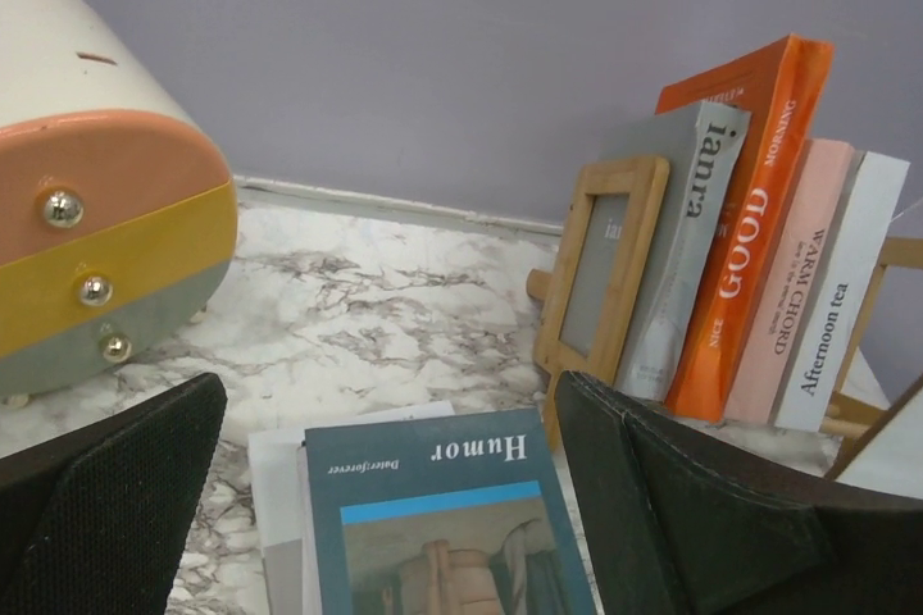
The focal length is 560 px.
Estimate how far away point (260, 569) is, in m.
0.420
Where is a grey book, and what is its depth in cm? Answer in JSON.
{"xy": [696, 133], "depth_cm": 39.1}
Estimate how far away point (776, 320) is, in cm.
41.8
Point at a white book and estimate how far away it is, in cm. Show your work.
Pixel: (877, 172)
Edge pixels: (797, 428), (883, 155)
Span in the image = sqrt((883 - 797)^2 + (428 - 155)^2) = 286 px
Physical span: about 21.8 cm
Distance from the camera = focal length * physical span / span in the image = 560 * 21.8 / 286 = 42.7 cm
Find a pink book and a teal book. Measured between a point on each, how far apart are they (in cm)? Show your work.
Pink book: at (828, 154), depth: about 39.6 cm
Teal book: at (444, 531), depth: about 35.4 cm
Difference in the image plane: about 37.8 cm
Depth difference = 39.6 - 35.4 = 4.2 cm
Total distance = sqrt(difference in the image plane^2 + depth difference^2) = sqrt(37.8^2 + 4.2^2) = 38.0 cm
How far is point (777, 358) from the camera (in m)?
0.426
